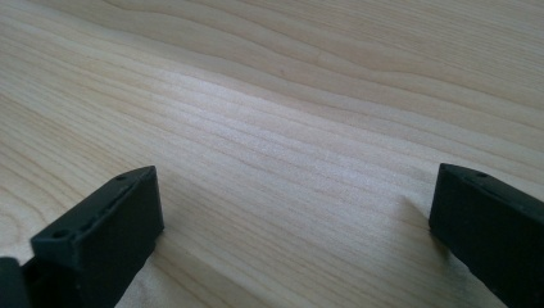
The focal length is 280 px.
Can you tell how far pixel (50, 244) is from the camera in inches?
2.0

Depth check: which is nearer the camera, pixel (163, 46) or pixel (144, 272)?
pixel (144, 272)

Give the depth of pixel (255, 208) relative to the camera. Give it in inches.
4.2

Depth estimate for pixel (239, 16), please. Give it in inches.
6.0

Please tell me the depth of pixel (76, 98) as seen from the camera. Give it in inches.
5.1

Quick sanity check: pixel (195, 37) more than 8.5 inches out from the camera?
no

Please estimate how far pixel (50, 244) lies from pixel (195, 37). Give it in inches.
4.8

